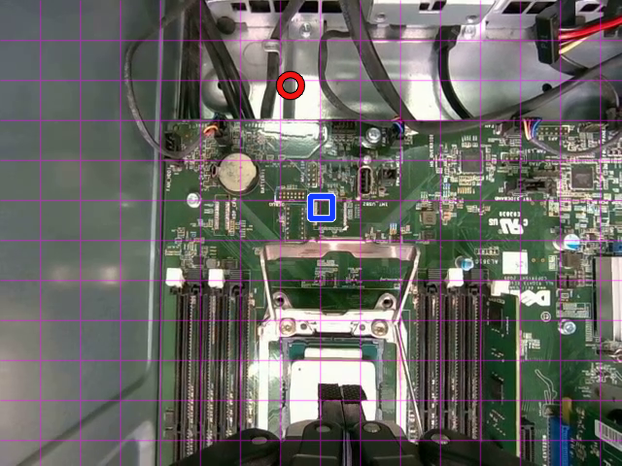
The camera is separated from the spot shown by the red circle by twenty-two centimetres.
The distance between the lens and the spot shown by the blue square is twenty centimetres.
